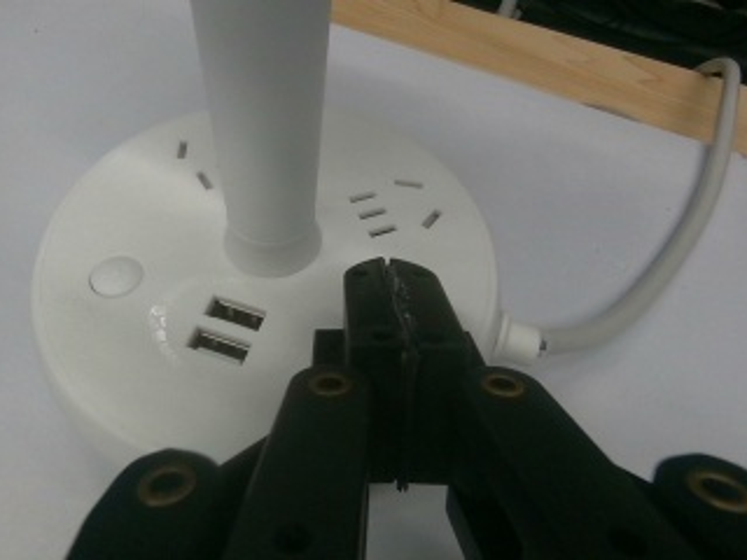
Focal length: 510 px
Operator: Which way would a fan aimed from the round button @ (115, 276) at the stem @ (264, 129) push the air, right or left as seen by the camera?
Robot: Right
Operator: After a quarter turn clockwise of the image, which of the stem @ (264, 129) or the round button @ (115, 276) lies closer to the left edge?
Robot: The round button
